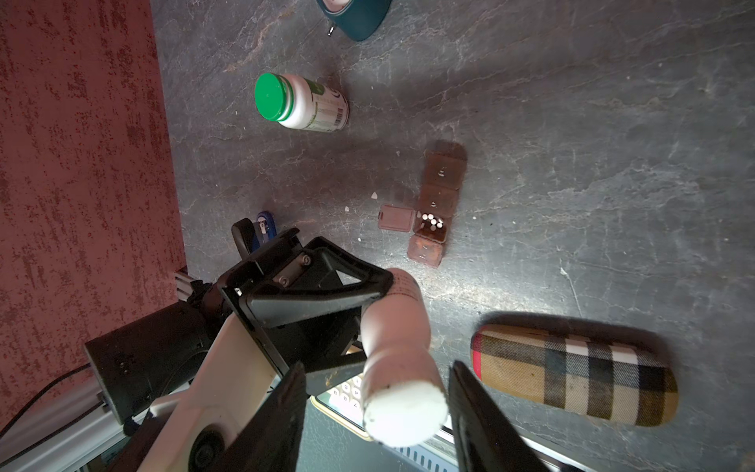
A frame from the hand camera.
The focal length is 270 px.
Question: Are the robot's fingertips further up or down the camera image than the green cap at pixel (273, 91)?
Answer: In the camera image, the robot's fingertips appear further down.

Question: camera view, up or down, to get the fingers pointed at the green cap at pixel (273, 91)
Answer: Shift up.

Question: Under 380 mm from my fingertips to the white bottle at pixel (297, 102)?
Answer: yes

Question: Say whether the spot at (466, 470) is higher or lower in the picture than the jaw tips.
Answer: In the picture, the spot at (466, 470) appears lower than the jaw tips.

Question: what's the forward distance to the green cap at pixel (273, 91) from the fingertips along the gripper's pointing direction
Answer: About 223 mm.

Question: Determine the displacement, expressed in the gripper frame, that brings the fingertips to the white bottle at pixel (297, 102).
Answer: It's 73 mm left, 74 mm up and 233 mm forward.

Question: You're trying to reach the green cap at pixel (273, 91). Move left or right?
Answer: Left, judging by the image.

